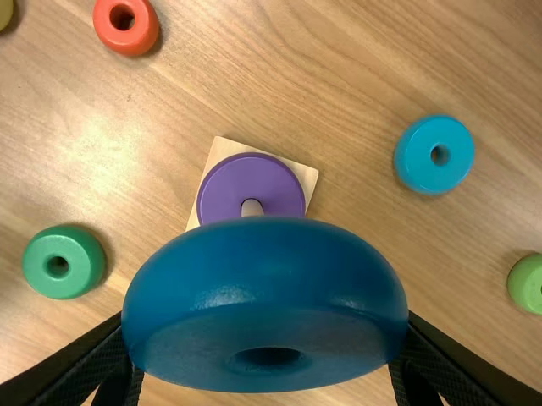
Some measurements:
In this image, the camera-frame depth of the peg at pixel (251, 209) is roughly 21 centimetres.
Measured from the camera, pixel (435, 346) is 7 centimetres away.
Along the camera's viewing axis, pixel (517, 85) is 27 centimetres out.
